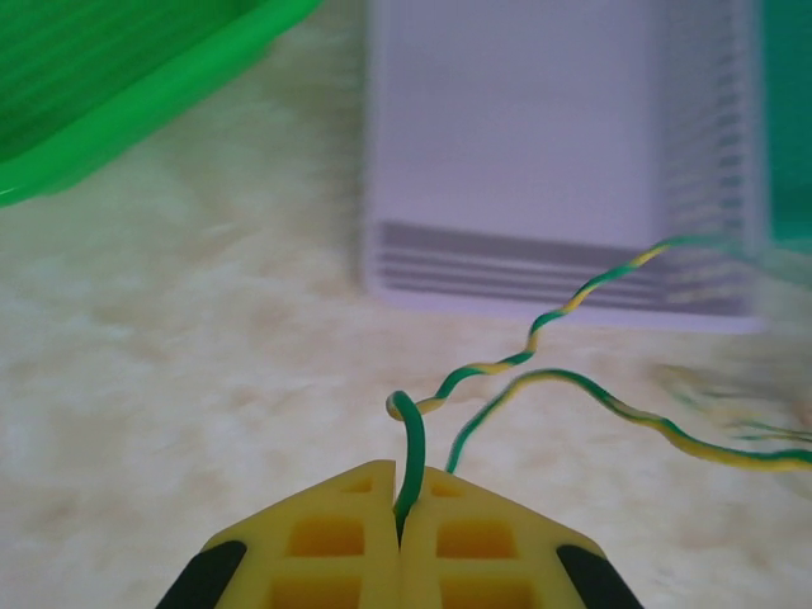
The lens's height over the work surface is 32.5 cm.
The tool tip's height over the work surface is 23.1 cm.
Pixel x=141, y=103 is 9.6 cm above the work surface.
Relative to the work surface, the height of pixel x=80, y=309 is 0.0 cm.
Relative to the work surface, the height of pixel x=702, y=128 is 4.6 cm.
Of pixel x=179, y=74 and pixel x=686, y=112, pixel x=686, y=112 is lower.
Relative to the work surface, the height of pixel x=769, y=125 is 4.6 cm.
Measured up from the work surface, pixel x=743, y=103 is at 7.7 cm.
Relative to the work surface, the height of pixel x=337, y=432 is 0.0 cm.
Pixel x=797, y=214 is 7.0 cm above the work surface.
